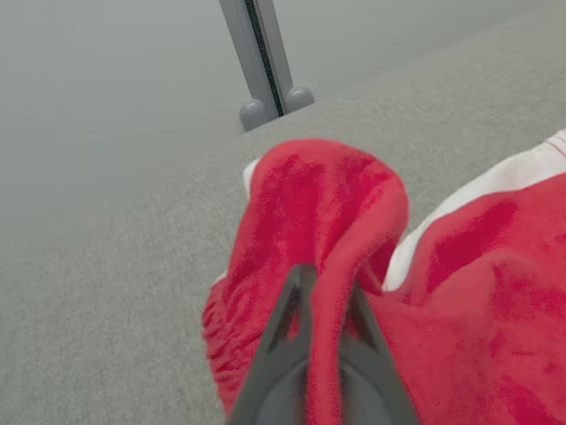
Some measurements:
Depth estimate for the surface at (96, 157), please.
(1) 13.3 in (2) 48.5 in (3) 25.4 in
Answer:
(3) 25.4 in
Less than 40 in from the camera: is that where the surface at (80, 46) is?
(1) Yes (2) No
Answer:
(1) Yes
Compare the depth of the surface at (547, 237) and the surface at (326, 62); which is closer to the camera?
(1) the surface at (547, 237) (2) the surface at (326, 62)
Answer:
(1) the surface at (547, 237)
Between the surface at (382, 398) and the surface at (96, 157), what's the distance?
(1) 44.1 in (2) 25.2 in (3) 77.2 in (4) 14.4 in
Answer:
(2) 25.2 in
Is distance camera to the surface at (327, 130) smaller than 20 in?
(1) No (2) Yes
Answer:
(2) Yes
